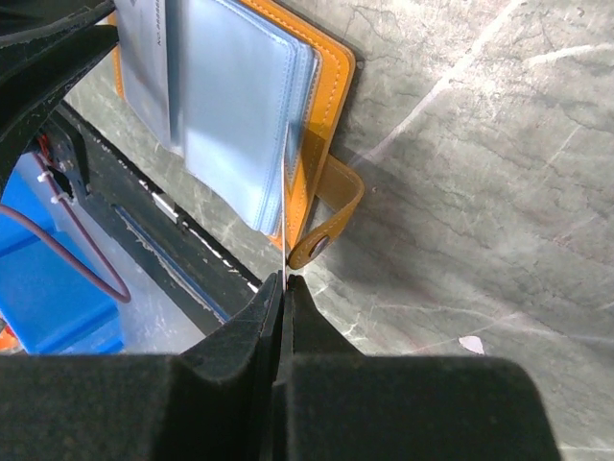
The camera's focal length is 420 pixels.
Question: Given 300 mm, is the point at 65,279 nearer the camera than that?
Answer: no

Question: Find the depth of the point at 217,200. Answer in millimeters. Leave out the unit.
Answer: 241

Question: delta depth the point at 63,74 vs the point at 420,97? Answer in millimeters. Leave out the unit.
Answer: 72

